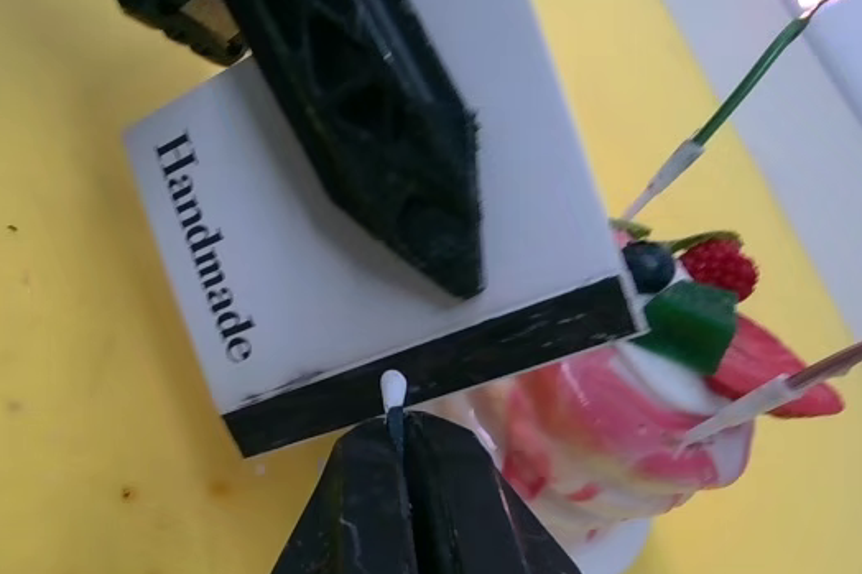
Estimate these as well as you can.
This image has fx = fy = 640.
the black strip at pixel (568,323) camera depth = 12 centimeters
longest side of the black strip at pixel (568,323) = 8 centimeters
